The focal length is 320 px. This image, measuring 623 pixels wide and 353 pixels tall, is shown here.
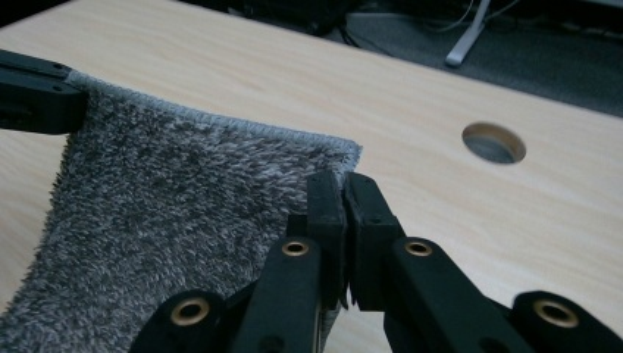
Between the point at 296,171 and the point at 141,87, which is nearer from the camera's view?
the point at 296,171

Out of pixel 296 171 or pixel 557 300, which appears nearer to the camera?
pixel 557 300

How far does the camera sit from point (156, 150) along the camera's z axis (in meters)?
0.110

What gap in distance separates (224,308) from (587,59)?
204.7cm

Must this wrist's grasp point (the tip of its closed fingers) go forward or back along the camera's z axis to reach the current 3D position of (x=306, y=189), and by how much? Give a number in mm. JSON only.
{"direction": "back", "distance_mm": 19}

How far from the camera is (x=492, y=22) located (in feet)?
5.652

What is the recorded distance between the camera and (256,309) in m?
0.053

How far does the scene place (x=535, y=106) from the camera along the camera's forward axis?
0.958 ft

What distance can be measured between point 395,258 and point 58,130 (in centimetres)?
12.7

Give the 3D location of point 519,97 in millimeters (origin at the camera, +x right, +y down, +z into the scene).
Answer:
(197, -74, 300)

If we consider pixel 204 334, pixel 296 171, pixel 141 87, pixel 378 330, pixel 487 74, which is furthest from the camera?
pixel 487 74

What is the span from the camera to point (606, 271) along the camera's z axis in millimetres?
190

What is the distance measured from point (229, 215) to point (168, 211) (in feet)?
0.096

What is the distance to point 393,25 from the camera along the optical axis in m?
1.717

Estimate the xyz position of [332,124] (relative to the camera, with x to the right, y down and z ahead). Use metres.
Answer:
(0.019, -0.044, 0.274)

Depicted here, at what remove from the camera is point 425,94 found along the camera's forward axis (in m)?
0.302

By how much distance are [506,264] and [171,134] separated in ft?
0.651

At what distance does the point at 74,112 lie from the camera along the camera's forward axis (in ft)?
0.378

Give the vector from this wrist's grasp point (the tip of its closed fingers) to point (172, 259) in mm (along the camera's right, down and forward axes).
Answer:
(-60, 24, 5)

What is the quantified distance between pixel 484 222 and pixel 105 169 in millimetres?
217

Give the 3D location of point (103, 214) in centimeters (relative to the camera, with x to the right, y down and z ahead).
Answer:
(-8.2, 1.5, 12.6)

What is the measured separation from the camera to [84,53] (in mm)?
347

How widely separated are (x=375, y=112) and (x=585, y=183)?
166 mm

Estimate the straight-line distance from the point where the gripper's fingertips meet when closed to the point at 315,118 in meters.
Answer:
0.176

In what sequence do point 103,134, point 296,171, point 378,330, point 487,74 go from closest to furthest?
point 296,171
point 103,134
point 378,330
point 487,74

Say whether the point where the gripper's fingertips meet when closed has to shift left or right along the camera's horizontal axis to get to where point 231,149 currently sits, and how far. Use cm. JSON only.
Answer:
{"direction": "left", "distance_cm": 3.3}

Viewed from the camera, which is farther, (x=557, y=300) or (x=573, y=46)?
(x=573, y=46)
